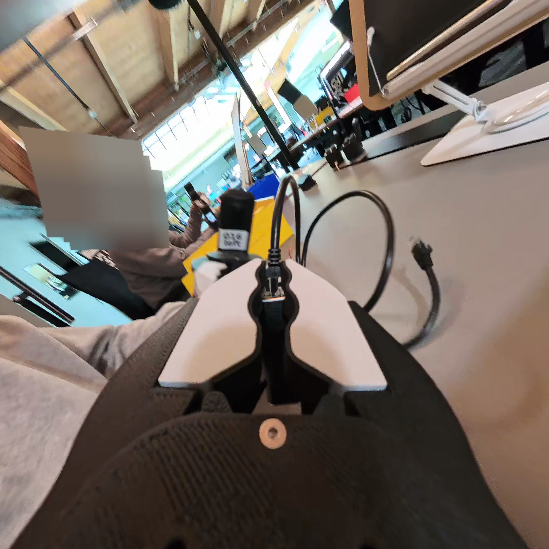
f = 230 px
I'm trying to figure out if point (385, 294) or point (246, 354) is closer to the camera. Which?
point (246, 354)
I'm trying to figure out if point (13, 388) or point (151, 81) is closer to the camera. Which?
point (13, 388)
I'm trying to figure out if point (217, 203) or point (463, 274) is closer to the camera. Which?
point (463, 274)
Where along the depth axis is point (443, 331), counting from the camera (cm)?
approximately 18.6 centimetres
